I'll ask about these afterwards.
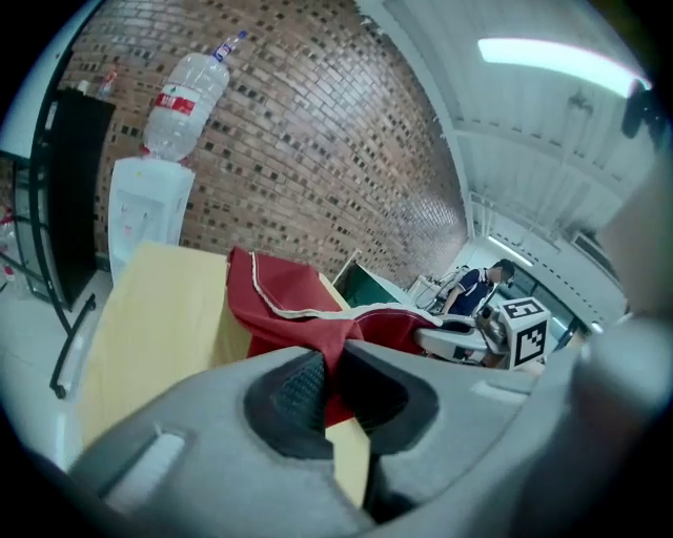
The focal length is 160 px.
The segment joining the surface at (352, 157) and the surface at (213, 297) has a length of 126.2cm.
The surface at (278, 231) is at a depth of 114.0cm.
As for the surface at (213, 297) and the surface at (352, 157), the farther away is the surface at (352, 157).
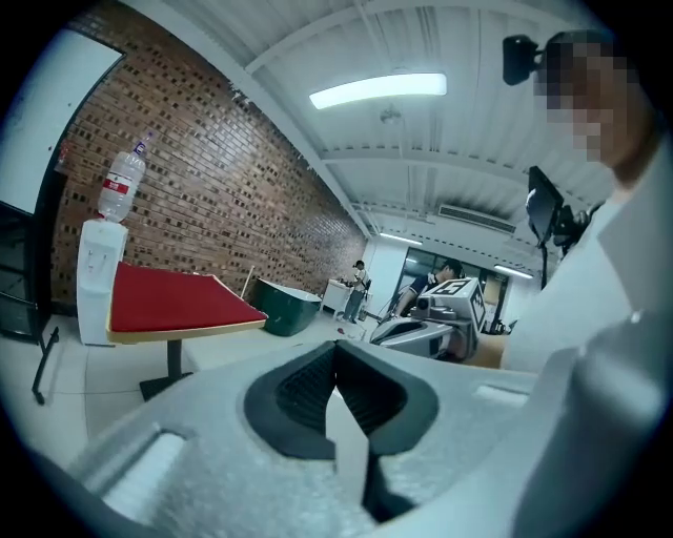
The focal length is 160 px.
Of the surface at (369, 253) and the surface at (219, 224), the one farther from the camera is the surface at (369, 253).
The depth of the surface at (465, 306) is 16.9cm.
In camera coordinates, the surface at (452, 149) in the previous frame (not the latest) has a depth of 153.2cm.
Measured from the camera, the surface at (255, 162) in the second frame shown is 150.7cm away.
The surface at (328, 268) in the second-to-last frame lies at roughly 163.0cm from the camera.
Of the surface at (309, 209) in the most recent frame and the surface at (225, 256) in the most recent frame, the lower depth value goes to the surface at (225, 256) in the most recent frame.
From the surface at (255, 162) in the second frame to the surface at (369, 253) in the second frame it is 426.4cm.
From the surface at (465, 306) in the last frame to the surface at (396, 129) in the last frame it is 233.2cm.
